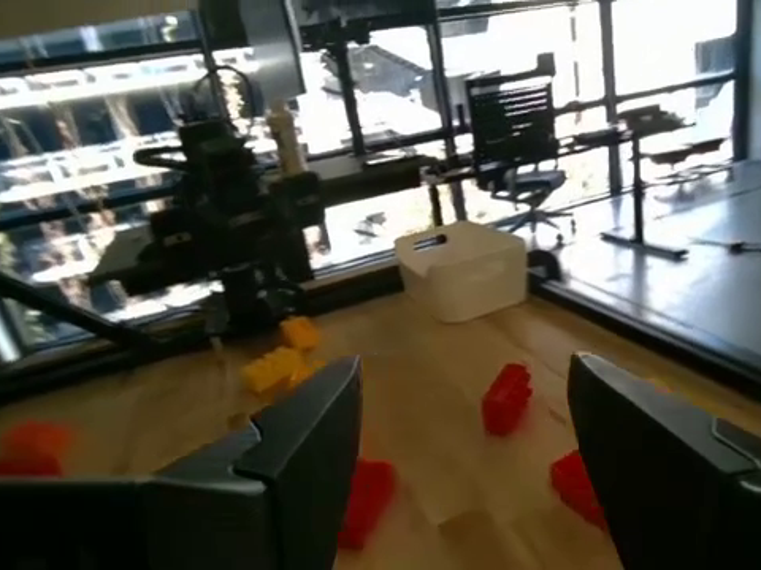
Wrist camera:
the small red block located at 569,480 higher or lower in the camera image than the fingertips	lower
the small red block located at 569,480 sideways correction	right: 8.6 cm
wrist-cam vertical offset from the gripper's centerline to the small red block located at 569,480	down: 18.3 cm
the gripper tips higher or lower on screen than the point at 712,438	higher
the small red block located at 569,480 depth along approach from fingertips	17.6 cm
